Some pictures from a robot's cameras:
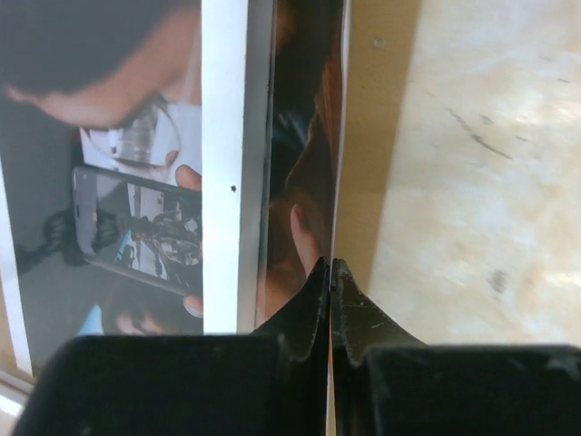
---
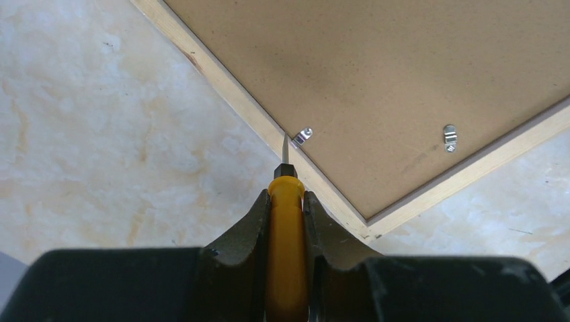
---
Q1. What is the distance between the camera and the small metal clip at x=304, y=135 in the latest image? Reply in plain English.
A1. The small metal clip at x=304, y=135 in the latest image lies at roughly 248 millimetres from the camera.

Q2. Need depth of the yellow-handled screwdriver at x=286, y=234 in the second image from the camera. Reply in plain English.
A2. The depth of the yellow-handled screwdriver at x=286, y=234 in the second image is 104 millimetres.

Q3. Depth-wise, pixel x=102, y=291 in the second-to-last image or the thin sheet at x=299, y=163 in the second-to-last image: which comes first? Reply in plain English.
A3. For pixel x=102, y=291 in the second-to-last image versus the thin sheet at x=299, y=163 in the second-to-last image, closer to the camera is the thin sheet at x=299, y=163 in the second-to-last image.

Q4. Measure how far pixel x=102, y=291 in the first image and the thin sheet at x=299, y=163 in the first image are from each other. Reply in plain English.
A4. The actual distance between pixel x=102, y=291 in the first image and the thin sheet at x=299, y=163 in the first image is close to 181 millimetres.

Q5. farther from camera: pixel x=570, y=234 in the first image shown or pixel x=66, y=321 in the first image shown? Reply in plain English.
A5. Ranking pixel x=570, y=234 in the first image shown and pixel x=66, y=321 in the first image shown by depth, the farther comes out as pixel x=66, y=321 in the first image shown.

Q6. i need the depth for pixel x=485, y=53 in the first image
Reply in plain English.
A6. The z-distance from the camera to pixel x=485, y=53 in the first image is 142 millimetres.

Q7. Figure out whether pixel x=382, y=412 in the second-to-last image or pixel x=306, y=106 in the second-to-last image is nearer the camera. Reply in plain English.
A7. From the camera's viewpoint, the closer of pixel x=306, y=106 in the second-to-last image and pixel x=382, y=412 in the second-to-last image is pixel x=382, y=412 in the second-to-last image.

